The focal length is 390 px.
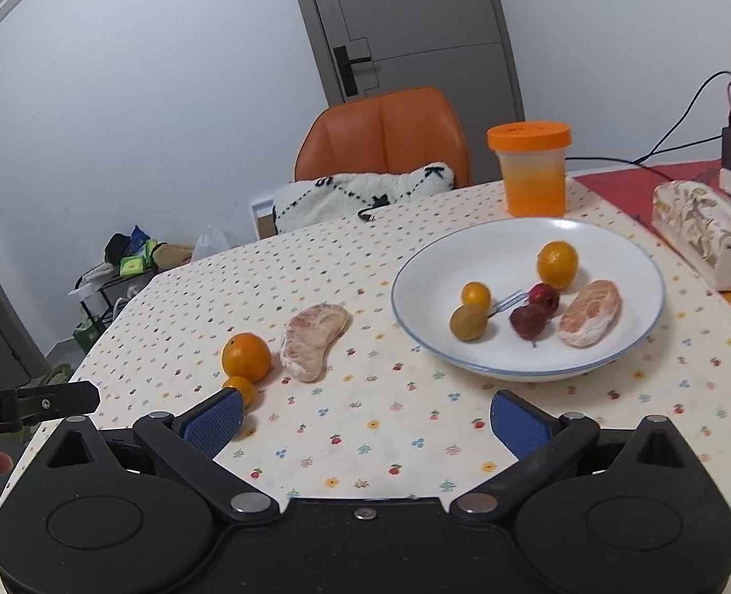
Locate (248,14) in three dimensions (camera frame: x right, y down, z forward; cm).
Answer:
(-53.0, -128.0, 134.7)

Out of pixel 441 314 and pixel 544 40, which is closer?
pixel 441 314

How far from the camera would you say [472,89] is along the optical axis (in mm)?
1565

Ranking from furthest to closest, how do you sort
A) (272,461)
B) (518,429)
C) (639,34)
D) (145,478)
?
(639,34)
(272,461)
(518,429)
(145,478)

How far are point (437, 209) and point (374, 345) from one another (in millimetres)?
290

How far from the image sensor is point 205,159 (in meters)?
1.684

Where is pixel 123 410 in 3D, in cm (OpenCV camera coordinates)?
(-23.7, 11.1, 31.2)

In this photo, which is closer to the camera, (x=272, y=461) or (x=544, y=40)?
(x=272, y=461)

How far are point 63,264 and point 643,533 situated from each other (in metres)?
2.699

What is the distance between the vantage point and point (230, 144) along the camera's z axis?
1.661 m

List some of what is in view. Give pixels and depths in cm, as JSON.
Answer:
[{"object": "white plate", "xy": [437, 273], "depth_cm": 33.4}, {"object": "greenish-brown fruit", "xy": [467, 322], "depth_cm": 26.5}, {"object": "small orange fruit", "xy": [475, 295], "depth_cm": 28.8}]

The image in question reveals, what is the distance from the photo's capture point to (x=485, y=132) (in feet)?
5.472

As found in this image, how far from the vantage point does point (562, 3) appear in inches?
35.73

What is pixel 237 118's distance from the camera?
160.1 cm

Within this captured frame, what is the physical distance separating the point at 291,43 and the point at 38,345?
2.764m

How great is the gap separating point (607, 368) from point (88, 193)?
2345mm

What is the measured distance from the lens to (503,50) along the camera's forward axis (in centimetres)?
146.4

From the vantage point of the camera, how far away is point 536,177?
400mm
